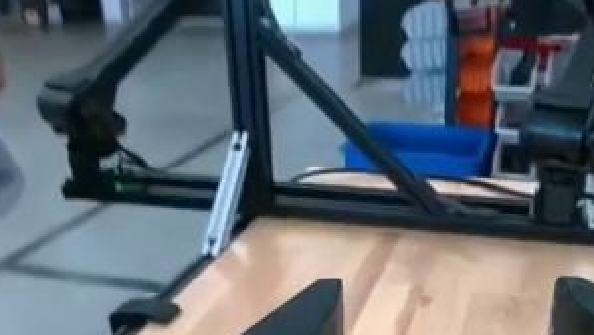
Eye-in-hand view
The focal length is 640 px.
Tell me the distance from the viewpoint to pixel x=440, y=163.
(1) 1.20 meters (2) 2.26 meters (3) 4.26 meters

2

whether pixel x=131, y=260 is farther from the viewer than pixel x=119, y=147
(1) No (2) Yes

2

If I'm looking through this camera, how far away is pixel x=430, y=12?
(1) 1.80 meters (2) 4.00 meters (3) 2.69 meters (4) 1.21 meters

3

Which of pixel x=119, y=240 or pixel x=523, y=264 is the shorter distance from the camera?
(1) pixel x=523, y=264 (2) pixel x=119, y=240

1

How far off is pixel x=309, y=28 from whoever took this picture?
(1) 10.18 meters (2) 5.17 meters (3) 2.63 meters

2

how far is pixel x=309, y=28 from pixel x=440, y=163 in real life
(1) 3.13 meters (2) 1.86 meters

1

